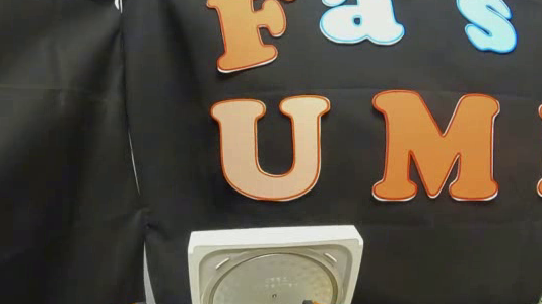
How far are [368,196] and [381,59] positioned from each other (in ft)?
1.281

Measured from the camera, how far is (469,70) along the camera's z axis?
0.701 meters

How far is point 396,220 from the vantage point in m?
0.761

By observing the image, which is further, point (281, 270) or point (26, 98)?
point (26, 98)

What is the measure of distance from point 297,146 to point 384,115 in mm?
238

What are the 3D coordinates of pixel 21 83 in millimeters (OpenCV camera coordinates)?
(-515, -179, 525)

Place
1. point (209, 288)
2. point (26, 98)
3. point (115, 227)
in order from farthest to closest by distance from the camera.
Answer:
point (115, 227)
point (26, 98)
point (209, 288)

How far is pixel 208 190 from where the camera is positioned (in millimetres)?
920

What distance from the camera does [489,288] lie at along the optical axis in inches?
26.88

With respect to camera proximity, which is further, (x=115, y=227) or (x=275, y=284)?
(x=115, y=227)

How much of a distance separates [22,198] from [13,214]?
0.148 feet

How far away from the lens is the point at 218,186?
0.910 m

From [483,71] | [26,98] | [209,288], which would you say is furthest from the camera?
[483,71]

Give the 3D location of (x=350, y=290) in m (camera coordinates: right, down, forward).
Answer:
(0.119, 0.218, 0.413)

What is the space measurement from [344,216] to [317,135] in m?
0.243

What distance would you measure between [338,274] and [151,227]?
0.724 meters

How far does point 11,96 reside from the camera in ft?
1.628

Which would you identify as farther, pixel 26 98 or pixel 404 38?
pixel 404 38

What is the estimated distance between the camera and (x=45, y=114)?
592 mm

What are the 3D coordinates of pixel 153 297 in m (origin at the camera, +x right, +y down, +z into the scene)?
(-0.389, 0.565, 0.953)

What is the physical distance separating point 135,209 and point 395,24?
37.83 inches

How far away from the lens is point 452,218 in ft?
2.363

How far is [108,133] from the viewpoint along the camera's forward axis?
82.9cm
